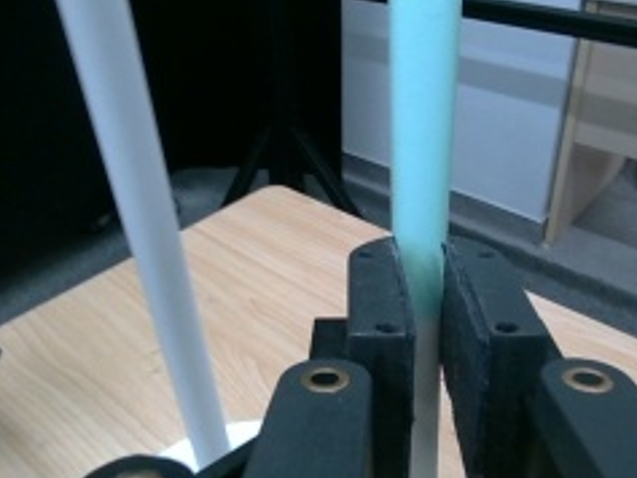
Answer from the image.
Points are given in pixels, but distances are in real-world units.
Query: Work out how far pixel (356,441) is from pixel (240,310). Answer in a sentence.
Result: Measured point to point, pixel (356,441) and pixel (240,310) are 0.532 m apart.
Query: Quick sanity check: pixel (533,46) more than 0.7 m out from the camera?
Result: yes
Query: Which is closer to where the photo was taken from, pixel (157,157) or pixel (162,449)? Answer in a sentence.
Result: Of pixel (157,157) and pixel (162,449), the lower depth value goes to pixel (157,157).
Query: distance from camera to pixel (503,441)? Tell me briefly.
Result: Pixel (503,441) lies at roughly 0.078 m from the camera.
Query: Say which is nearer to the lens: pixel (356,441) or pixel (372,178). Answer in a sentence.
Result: Looking at pixel (356,441) and pixel (372,178), what sits nearer the lens is pixel (356,441).
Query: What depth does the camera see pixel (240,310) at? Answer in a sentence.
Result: In this image, the depth of pixel (240,310) is roughly 0.583 m.
